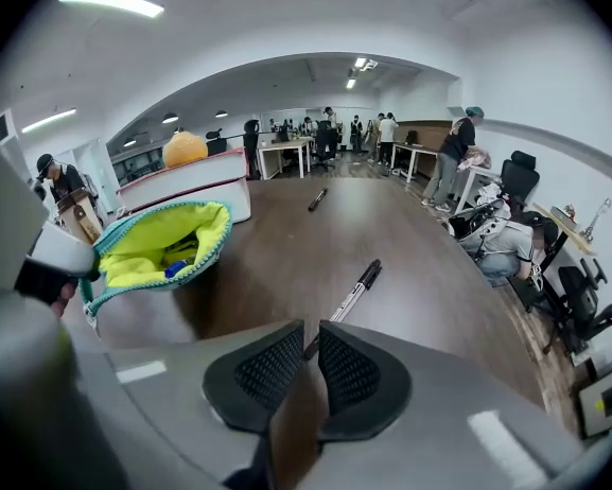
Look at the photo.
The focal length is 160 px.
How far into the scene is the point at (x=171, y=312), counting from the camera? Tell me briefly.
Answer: I'd say 6 inches.
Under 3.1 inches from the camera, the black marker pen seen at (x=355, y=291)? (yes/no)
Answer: No.
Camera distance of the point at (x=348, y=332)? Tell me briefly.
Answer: Looks like 3 inches.
